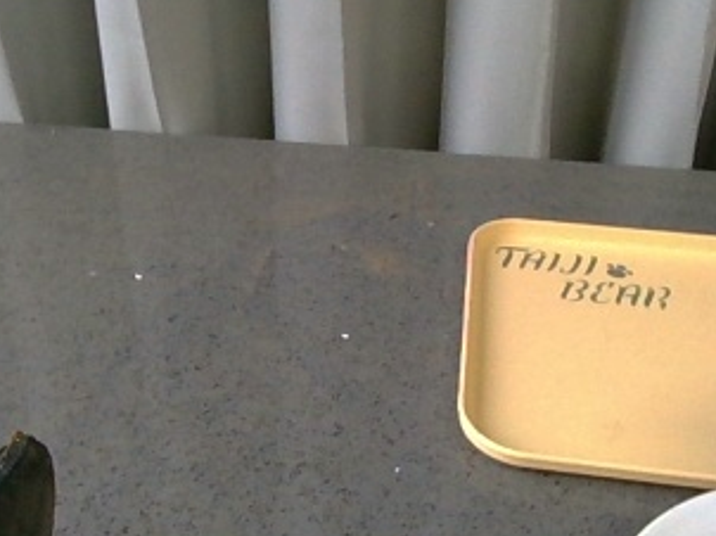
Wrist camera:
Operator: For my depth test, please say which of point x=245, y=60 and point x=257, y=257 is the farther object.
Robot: point x=245, y=60
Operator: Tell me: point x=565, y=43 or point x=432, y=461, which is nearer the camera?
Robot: point x=432, y=461
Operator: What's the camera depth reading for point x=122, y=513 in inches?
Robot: 16.3 inches
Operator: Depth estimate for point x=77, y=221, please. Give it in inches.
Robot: 25.2 inches
